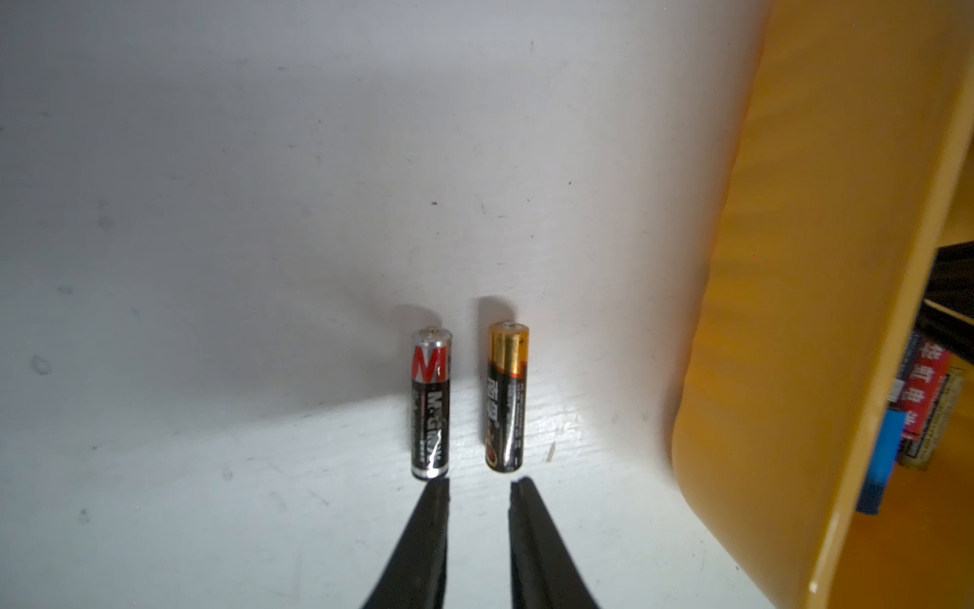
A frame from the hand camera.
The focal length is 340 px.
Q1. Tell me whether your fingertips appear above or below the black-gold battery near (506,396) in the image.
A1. Below.

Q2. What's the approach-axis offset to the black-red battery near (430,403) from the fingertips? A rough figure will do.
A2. About 2 centimetres.

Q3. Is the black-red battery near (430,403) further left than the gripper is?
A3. Yes.

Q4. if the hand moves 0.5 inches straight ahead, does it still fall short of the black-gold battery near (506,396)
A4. Yes.

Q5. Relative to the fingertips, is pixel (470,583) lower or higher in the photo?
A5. Lower.

